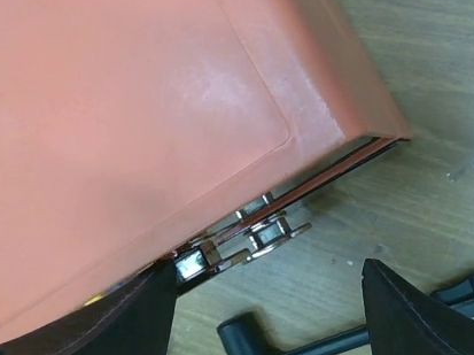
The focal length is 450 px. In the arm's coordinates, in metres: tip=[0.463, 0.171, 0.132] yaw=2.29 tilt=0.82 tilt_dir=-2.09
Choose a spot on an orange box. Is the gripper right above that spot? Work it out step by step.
Orange box: at (119, 87)
Where the gripper would land: (345, 224)
Gap right in the image ≈ -0.031 m
Gap up in the image ≈ 0.057 m
Image right, in the arm's axes = (cos(yaw), sin(yaw)) = (cos(2.29), sin(2.29)) = (-0.659, 0.752)
Image up, in the arm's axes = (-sin(yaw), cos(yaw)) = (-0.752, -0.659)
Move = gap right · image right + gap up · image up = -0.031 · (-0.659, 0.752) + 0.057 · (-0.752, -0.659) = (-0.022, -0.061) m
New position = tip + move = (0.463, 0.171) + (-0.022, -0.061) = (0.441, 0.110) m
Length of the move = √((-0.022)² + (-0.061)²) = 0.065 m
Lined up (within 0.02 m)? 0.065 ≥ 0.02, so no
